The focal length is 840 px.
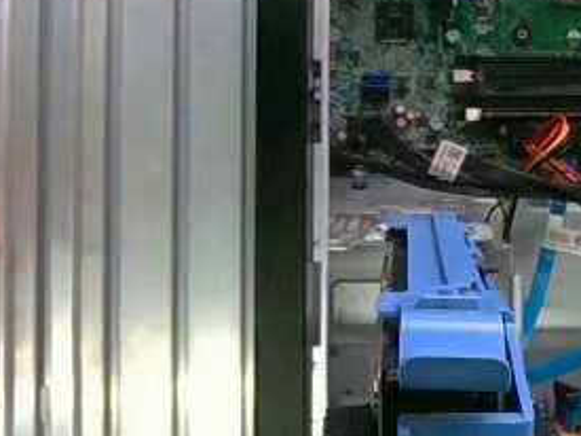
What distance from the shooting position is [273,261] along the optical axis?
0.318 metres

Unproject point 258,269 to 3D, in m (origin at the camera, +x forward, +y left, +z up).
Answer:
(0.319, 0.011, -0.018)

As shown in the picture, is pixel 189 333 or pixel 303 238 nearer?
pixel 303 238

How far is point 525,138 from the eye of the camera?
0.446m

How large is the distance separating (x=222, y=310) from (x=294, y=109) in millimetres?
213

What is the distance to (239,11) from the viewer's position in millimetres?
482

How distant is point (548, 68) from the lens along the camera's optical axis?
0.446 meters

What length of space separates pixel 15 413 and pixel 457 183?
296 millimetres

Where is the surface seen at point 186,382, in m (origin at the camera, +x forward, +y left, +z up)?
(0.507, 0.058, -0.092)

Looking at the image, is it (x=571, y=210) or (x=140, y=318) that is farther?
(x=140, y=318)

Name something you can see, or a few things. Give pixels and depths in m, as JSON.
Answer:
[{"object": "blue-framed disk", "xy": [451, 411], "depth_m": 0.137}]

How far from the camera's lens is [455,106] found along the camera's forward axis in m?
0.456

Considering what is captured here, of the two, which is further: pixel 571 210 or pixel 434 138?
pixel 434 138

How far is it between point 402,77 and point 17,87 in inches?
8.80

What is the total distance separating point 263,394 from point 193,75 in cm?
22.6

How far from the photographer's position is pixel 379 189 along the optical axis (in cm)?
47.7

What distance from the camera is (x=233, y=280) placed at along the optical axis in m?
0.497

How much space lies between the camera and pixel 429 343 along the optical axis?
0.136 metres
